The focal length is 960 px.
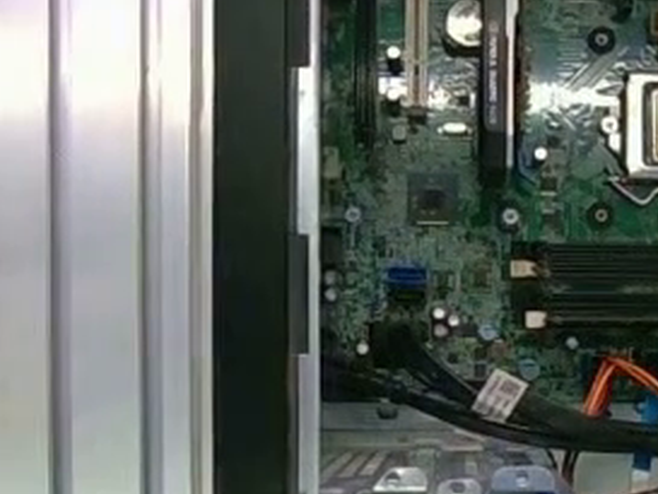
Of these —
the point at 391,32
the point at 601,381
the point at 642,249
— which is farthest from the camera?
the point at 391,32

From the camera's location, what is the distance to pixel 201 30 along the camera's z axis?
0.457 metres

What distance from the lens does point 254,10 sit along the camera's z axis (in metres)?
0.264

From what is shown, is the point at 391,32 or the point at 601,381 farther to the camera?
the point at 391,32

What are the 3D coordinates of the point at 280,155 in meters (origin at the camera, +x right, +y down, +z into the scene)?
(-0.012, -0.023, 0.259)

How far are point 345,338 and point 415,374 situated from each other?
5.7 cm

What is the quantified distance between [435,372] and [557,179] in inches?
4.43

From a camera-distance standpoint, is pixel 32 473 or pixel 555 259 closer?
pixel 555 259

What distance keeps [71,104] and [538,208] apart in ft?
0.697

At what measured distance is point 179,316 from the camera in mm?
440

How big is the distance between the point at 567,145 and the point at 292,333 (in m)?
0.198

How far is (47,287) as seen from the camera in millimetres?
450

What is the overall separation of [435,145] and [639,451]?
0.513 feet

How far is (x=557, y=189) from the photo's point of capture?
15.94 inches

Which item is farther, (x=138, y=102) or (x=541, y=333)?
(x=138, y=102)

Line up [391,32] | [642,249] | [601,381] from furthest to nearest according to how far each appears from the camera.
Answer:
[391,32]
[642,249]
[601,381]

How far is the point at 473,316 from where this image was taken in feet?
1.317

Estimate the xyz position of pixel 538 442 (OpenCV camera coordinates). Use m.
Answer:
(0.076, 0.071, 0.338)

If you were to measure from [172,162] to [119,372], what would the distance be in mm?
96

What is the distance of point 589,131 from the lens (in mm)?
406

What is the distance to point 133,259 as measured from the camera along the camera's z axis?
0.446 metres

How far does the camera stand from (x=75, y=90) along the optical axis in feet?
1.505

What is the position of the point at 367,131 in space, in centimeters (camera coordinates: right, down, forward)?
(1.7, -4.8, 41.5)
